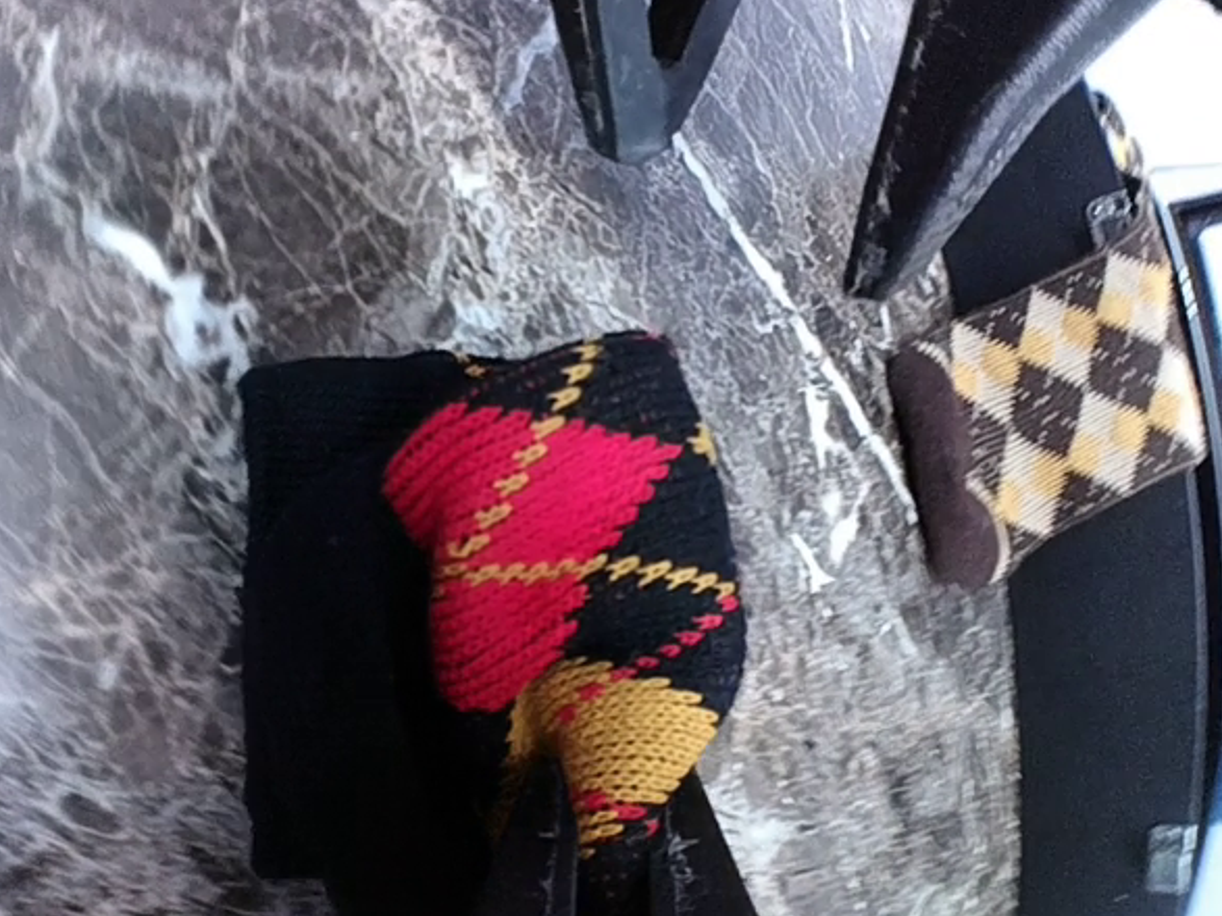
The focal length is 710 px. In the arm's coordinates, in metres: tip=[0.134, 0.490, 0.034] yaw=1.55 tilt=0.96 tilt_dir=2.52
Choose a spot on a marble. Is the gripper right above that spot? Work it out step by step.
Marble: pixel (221, 175)
Spot straight below the gripper: (535, 818)
Gap right in the image ≈ -0.065 m
Gap up in the image ≈ 0.091 m
Image right, in the arm's axes = (cos(yaw), sin(yaw)) = (cos(1.55), sin(1.55)) = (0.021, 1.000)
Image up, in the arm's axes = (-sin(yaw), cos(yaw)) = (-1.000, 0.021)
Move = gap right × image right + gap up × image up = -0.065 × (0.021, 1.000) + 0.091 × (-1.000, 0.021) = (-0.092, -0.063) m
Goal = tip + move = (0.134, 0.490) + (-0.092, -0.063) = (0.042, 0.427) m
Distance to move = √((-0.092)² + (-0.063)²) = 0.112 m
Lined up (within 0.02 m)? 0.112 ≥ 0.02, so no
